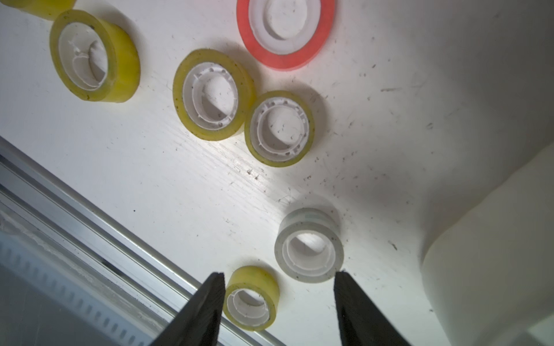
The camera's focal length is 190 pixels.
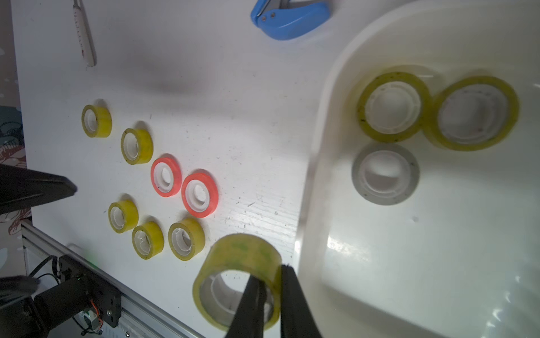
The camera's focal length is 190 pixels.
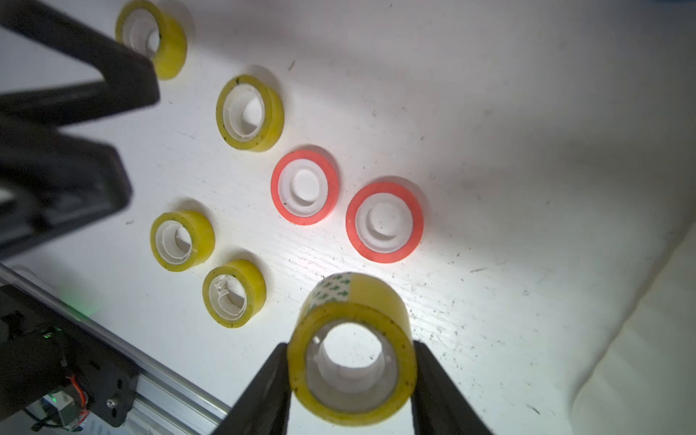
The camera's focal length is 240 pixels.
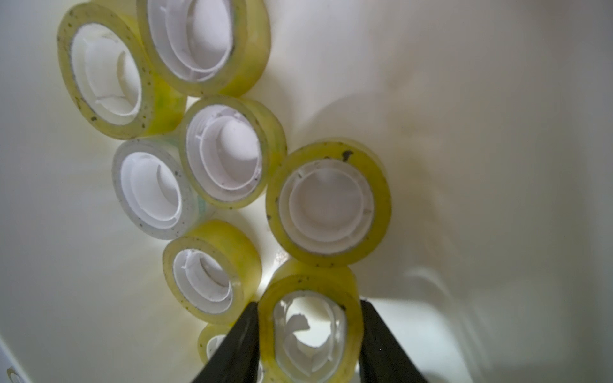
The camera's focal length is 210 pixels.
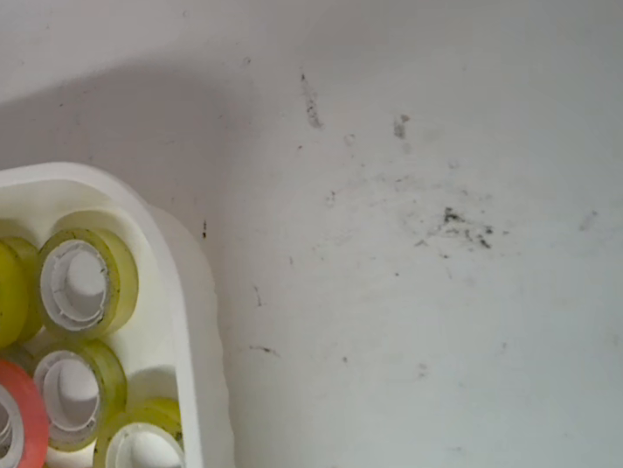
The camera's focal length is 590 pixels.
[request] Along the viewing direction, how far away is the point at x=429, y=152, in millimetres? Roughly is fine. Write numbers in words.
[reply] two hundred thirty-two millimetres
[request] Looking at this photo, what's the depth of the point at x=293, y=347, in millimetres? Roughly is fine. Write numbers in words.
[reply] two hundred thirty-nine millimetres
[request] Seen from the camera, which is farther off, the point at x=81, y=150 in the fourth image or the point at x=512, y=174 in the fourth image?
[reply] the point at x=81, y=150 in the fourth image
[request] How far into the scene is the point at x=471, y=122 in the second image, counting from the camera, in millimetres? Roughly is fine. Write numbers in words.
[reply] one hundred thirty-three millimetres
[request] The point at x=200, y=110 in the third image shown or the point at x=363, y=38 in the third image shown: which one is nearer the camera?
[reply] the point at x=363, y=38 in the third image shown
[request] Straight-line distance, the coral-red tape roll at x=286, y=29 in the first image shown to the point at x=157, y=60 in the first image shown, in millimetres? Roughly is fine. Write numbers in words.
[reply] eighty-eight millimetres
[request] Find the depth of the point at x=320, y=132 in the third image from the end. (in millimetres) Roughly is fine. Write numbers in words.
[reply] one hundred seventy-eight millimetres
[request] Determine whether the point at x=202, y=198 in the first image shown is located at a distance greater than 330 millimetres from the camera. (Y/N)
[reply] N
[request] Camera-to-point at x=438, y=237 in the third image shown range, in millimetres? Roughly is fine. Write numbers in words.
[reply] one hundred sixty-nine millimetres
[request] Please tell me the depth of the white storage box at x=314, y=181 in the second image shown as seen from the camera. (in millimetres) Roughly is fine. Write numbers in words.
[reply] one hundred twenty-seven millimetres
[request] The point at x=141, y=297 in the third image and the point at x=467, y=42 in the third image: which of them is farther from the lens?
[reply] the point at x=141, y=297 in the third image
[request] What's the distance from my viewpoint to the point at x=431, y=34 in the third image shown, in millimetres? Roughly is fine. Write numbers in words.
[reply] one hundred fifty-five millimetres
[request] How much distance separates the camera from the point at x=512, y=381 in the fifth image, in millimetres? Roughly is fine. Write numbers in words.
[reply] two hundred twenty-nine millimetres
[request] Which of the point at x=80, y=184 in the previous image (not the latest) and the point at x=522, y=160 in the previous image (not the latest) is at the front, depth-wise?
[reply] the point at x=522, y=160 in the previous image (not the latest)
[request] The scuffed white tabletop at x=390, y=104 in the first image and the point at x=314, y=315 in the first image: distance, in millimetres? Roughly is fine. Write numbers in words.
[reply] one hundred sixty-five millimetres
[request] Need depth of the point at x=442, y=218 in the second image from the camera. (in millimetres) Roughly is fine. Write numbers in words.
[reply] one hundred fifty-three millimetres
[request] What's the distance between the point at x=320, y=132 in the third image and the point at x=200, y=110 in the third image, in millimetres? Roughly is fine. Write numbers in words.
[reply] one hundred four millimetres
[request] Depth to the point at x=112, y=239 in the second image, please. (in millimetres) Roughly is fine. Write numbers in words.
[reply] three hundred forty-three millimetres
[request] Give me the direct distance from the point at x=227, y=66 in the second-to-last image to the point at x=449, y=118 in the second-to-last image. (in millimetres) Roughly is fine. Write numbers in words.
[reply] eighty-one millimetres
